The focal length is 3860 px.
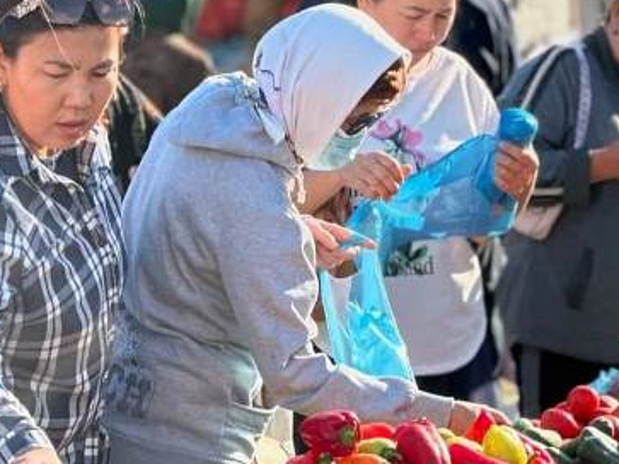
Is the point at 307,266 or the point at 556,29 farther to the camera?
the point at 556,29

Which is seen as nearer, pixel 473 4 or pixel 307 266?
pixel 307 266

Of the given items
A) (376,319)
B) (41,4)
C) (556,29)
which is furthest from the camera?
(556,29)

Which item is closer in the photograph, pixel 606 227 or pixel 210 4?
pixel 606 227

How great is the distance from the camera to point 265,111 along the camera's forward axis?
6.74m

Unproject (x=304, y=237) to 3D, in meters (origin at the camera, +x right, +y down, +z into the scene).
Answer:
(-0.01, 0.01, 6.54)

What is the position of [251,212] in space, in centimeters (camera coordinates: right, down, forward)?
(-10, -3, 650)

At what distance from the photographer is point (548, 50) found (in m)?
10.9

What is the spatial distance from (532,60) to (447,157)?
6.54ft

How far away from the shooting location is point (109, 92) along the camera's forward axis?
20.8ft

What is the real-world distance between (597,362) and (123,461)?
426 centimetres

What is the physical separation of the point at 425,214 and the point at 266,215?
2434 mm

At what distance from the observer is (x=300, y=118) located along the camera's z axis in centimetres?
667

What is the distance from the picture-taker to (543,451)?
6.87m

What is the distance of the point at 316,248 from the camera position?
7235mm

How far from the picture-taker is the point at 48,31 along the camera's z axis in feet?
20.2

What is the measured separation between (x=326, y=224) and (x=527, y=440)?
69 cm

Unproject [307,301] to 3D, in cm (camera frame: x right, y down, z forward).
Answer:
(0, 12, 660)

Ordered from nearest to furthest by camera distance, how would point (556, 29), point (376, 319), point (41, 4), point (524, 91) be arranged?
1. point (41, 4)
2. point (376, 319)
3. point (524, 91)
4. point (556, 29)

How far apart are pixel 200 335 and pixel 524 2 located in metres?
13.9

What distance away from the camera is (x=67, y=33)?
6.19 metres

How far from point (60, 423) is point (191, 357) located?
1.57 feet

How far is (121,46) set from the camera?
21.6 feet
